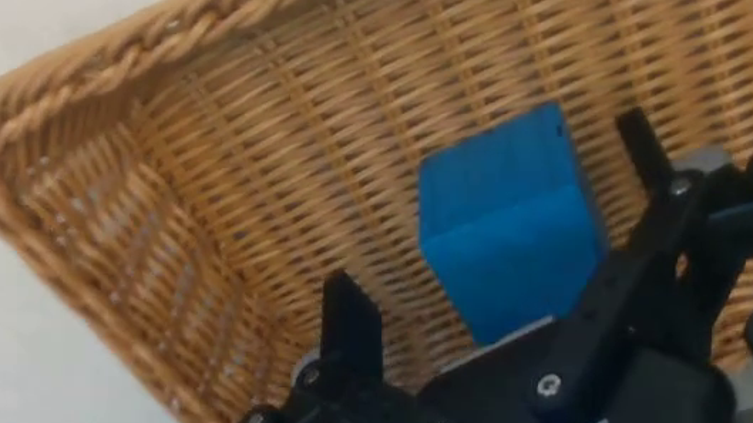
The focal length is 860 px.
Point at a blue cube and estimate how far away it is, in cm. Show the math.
Pixel: (513, 232)
Endpoints: (427, 260), (591, 194)
Span in pixels = √((591 − 427)² + (260 − 194)²) = 177 px
Real span ≈ 5.0 cm
Depth = focal length × real span ÷ span in pixels = 860 × 5.0 ÷ 177 = 24.3 cm
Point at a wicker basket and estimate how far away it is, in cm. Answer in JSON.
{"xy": [215, 151], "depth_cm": 30.2}
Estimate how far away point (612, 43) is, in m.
0.27
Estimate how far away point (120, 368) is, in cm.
39.4
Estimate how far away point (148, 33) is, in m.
0.23
